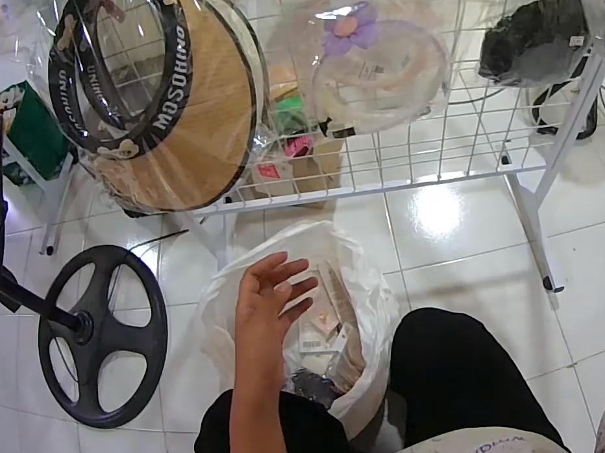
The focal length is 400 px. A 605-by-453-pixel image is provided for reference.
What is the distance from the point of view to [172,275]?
3.119 feet

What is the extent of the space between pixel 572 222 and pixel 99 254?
1.231 metres

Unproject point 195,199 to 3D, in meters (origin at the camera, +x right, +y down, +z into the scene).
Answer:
(-0.115, -0.026, 0.413)

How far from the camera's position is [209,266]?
0.906 m

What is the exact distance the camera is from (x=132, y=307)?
0.919 metres

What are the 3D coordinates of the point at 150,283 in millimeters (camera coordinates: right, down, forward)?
(-391, 147, 953)

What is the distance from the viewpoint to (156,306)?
91.3cm

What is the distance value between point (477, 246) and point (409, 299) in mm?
197

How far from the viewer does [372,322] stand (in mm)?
622

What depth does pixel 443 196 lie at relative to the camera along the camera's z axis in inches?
34.94

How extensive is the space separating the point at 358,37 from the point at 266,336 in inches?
10.66

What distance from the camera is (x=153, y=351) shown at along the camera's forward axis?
2.767ft

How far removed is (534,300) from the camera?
0.717m

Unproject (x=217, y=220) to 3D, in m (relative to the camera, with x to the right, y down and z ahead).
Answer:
(-0.209, -0.011, 0.965)

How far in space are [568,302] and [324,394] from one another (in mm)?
540

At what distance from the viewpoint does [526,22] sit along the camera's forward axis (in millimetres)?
328
